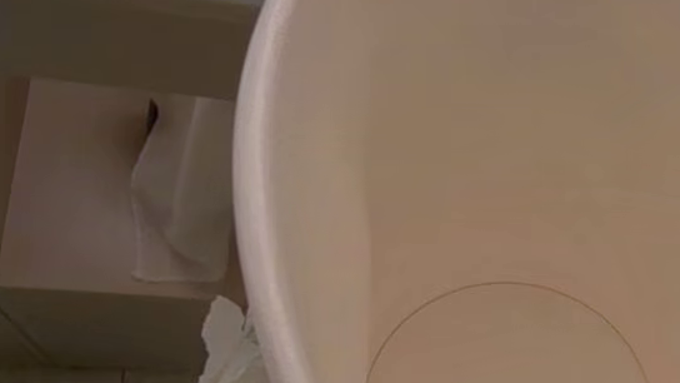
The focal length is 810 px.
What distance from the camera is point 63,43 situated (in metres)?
0.409

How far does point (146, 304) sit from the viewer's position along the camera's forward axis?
844 mm

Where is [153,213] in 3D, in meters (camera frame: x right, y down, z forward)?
(-0.175, 0.023, 0.814)

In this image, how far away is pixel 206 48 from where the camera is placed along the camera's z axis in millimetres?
398

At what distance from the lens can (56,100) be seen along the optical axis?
880mm

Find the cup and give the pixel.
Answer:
(576, 220)

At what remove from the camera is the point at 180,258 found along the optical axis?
82.4 centimetres

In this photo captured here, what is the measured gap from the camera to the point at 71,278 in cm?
81.6

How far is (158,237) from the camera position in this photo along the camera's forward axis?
826 mm

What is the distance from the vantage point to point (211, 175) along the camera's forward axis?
2.435 feet
